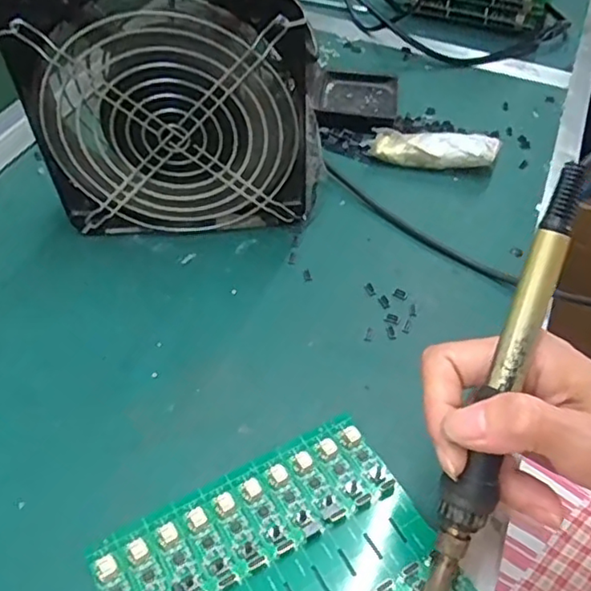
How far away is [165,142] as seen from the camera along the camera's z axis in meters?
0.36

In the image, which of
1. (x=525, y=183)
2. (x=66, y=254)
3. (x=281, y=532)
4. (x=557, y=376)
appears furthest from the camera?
(x=525, y=183)

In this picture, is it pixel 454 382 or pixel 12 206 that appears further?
pixel 12 206

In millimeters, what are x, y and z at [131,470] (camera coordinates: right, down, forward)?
(-80, 87, 305)

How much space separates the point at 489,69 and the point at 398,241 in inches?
9.98

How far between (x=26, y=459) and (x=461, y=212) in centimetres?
31.3

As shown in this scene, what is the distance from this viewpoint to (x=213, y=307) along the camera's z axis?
0.38m

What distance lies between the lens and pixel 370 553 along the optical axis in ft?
0.89

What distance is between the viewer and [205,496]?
11.55 inches

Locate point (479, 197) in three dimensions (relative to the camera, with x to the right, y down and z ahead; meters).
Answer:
(0.137, -0.073, 0.446)

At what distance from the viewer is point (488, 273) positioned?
0.39 meters

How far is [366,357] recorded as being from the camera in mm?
348

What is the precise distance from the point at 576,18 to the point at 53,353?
1.948 ft

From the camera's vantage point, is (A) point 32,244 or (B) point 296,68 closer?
(B) point 296,68

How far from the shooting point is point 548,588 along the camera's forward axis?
0.43 metres

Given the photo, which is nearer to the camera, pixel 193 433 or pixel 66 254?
pixel 193 433

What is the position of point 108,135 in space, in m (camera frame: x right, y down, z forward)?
(-0.104, -0.090, 0.363)

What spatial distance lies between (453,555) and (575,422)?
0.07m

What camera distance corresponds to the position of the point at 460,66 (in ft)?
1.84

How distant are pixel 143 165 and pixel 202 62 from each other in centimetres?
7.5

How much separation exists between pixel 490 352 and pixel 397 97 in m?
0.34

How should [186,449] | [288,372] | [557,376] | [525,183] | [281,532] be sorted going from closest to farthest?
1. [557,376]
2. [281,532]
3. [186,449]
4. [288,372]
5. [525,183]

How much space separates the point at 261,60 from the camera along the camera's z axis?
33.2 cm
